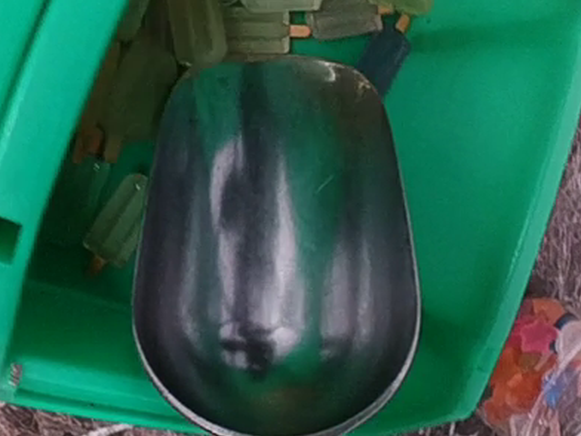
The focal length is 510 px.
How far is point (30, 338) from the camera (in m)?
0.11
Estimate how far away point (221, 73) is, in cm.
10.8
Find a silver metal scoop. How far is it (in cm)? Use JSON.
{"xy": [277, 300], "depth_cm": 8.9}
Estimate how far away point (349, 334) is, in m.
0.09
